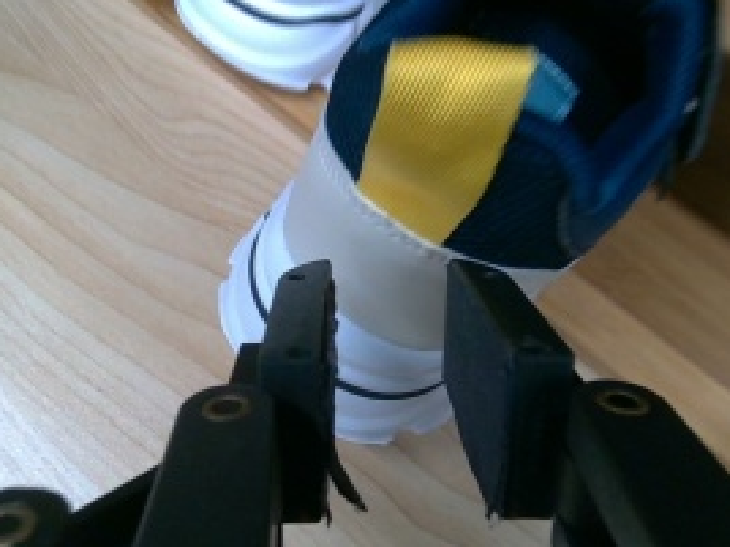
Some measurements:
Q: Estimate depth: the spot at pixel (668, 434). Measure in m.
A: ~0.066 metres
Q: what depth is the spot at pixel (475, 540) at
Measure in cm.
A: ~17.8 centimetres
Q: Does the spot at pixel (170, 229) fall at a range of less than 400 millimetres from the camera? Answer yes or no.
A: yes
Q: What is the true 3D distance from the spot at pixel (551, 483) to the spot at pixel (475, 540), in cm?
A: ~11.2 centimetres
